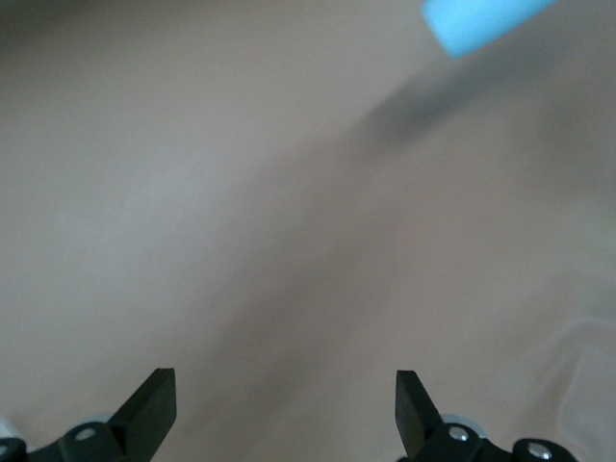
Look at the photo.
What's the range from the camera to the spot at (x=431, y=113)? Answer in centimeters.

Roughly 59.7 centimeters from the viewpoint.

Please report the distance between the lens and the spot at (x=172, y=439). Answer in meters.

Roughly 0.470 meters from the viewpoint.

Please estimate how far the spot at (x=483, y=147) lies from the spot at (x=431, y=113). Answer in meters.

About 0.112 meters apart.

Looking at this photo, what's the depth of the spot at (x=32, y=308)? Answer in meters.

Its depth is about 0.430 meters.

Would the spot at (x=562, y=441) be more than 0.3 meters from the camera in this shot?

Yes

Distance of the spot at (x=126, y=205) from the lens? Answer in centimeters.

Roughly 46.2 centimeters from the viewpoint.

